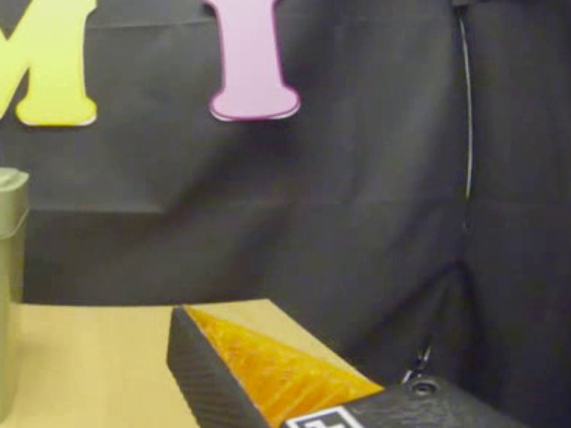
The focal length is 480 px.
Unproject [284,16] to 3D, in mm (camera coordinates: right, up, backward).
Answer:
(22, 398, -812)

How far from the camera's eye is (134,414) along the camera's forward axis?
479mm

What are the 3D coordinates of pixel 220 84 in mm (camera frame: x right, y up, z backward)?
(-111, 258, -809)

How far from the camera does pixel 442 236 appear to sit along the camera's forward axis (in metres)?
0.976

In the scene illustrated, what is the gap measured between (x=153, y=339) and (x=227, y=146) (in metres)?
0.390

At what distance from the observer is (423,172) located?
3.080 feet

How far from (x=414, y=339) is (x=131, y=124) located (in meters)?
0.811

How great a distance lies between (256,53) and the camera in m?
0.811

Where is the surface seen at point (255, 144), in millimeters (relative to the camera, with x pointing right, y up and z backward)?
(-54, 139, -843)

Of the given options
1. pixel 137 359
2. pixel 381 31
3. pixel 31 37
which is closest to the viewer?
pixel 137 359

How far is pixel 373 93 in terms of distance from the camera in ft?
2.903

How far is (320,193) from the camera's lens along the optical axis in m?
0.896

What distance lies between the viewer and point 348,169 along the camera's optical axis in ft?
2.951

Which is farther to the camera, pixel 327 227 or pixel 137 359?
pixel 327 227

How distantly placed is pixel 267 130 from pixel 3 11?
1.857 feet

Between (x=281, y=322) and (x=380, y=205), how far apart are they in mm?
315

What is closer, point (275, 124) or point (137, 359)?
point (137, 359)

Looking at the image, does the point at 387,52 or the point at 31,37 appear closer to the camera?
the point at 31,37

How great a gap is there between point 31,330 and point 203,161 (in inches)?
17.20

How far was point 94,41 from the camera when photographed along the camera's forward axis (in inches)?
29.80

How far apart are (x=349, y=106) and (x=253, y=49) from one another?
21.9 cm

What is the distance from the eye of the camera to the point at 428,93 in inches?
36.02

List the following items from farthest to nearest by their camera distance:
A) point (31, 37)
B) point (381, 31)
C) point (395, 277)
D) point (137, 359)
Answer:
1. point (395, 277)
2. point (381, 31)
3. point (31, 37)
4. point (137, 359)
